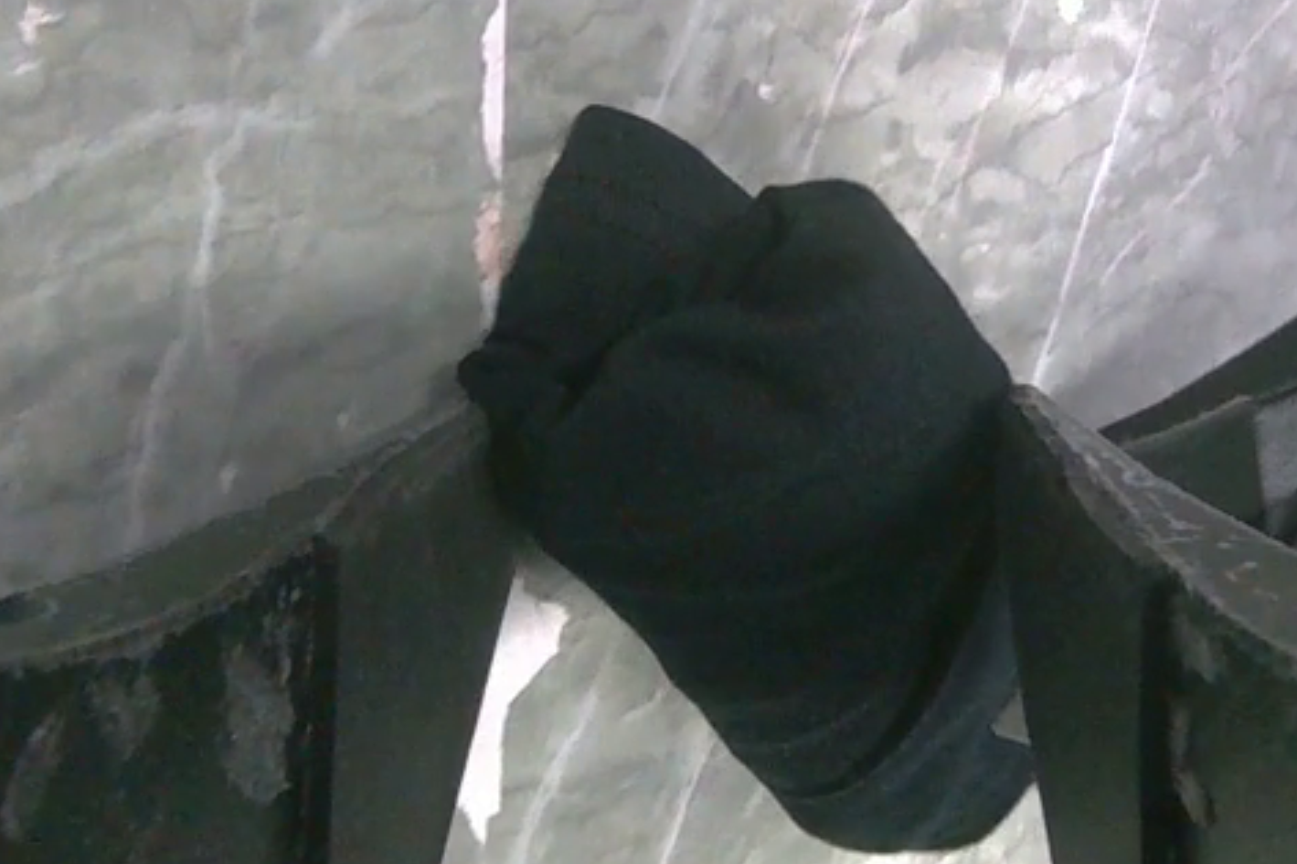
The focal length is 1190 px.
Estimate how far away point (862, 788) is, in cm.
15.4
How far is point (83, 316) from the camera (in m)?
0.117
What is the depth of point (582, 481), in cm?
14.0
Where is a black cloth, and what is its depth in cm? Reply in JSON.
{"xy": [736, 377], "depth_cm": 14.0}
